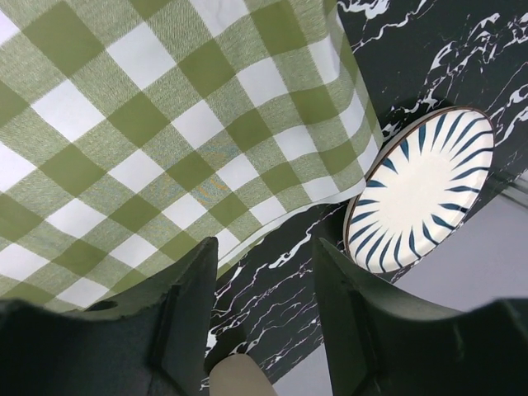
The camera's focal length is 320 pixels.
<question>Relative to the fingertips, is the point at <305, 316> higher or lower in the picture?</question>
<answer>lower</answer>
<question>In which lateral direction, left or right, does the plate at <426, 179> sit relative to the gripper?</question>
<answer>right</answer>
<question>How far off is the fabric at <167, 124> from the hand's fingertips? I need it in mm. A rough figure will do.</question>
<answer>102 millimeters</answer>
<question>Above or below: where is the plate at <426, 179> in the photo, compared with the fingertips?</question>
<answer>above</answer>
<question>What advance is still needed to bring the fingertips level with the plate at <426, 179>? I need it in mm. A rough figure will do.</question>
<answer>160 millimeters</answer>
